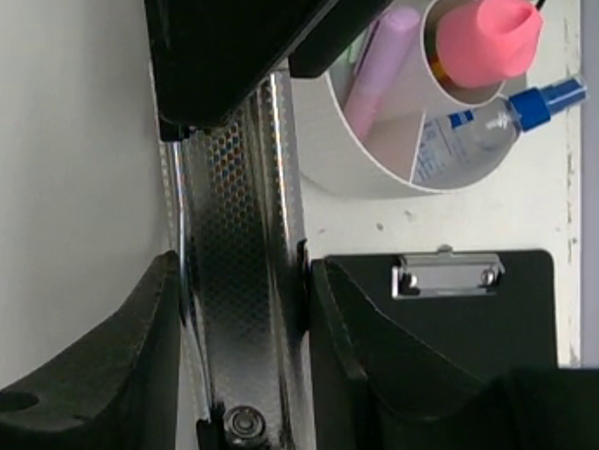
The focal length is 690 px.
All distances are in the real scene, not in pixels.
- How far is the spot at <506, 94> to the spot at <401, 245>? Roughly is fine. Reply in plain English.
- Straight-line distance, the spot at <506, 94> to the spot at <401, 245>: 13 centimeters.
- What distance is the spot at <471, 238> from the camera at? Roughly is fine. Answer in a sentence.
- The spot at <471, 238> lies at roughly 52 centimeters from the camera.
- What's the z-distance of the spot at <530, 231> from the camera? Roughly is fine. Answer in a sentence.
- Relative to the camera, the spot at <530, 231> sits at a depth of 55 centimeters.
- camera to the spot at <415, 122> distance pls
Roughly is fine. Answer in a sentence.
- Along the camera's viewing axis, the spot at <415, 122> is 37 centimeters out.
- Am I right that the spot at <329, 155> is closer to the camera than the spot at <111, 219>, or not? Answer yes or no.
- no
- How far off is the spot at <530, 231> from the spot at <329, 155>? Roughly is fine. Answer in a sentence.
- In the real scene, the spot at <329, 155> and the spot at <530, 231> are separated by 24 centimeters, point to point.
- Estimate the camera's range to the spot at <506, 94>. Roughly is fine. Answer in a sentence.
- The distance between the lens and the spot at <506, 94> is 41 centimeters.
